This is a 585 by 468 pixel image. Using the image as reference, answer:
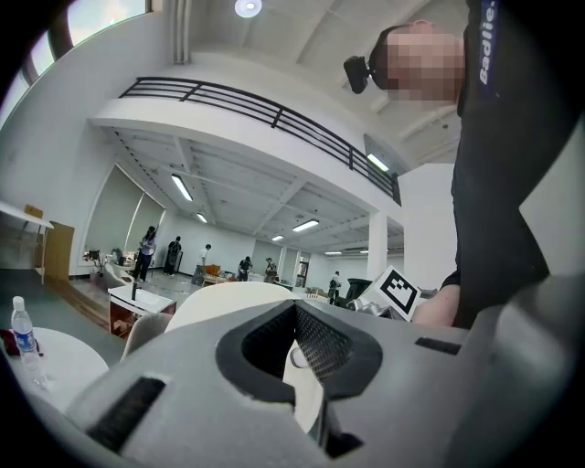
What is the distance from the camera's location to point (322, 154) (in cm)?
181.4

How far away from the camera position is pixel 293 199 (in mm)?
3011

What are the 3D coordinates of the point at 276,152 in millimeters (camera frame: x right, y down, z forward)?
(-193, -992, 1522)

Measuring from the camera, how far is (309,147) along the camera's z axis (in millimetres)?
1739

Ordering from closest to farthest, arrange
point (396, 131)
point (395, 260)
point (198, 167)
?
point (198, 167), point (396, 131), point (395, 260)

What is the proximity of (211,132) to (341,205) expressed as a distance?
259.8cm

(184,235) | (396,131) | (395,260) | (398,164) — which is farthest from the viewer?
(184,235)

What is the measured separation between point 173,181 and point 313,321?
180.98 inches

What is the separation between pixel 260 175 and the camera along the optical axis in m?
2.351

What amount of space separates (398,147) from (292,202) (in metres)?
3.640

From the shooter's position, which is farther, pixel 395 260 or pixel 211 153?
pixel 395 260

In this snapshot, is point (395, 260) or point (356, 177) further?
point (395, 260)

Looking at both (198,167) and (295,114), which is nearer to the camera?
(295,114)

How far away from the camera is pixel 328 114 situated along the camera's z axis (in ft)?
8.296

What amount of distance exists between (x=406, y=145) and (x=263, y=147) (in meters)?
4.266

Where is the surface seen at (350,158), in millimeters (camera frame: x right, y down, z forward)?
(1116, -1454, 2349)

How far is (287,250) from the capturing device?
4.771 m

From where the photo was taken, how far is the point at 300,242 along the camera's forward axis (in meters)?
4.974

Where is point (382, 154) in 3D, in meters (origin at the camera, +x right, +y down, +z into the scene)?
(2.747, -2.419, 3.437)

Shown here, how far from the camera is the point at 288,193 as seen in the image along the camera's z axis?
2.622m

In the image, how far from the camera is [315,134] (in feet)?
6.968

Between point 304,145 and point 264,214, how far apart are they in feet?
8.908

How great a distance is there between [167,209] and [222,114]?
17.601 ft
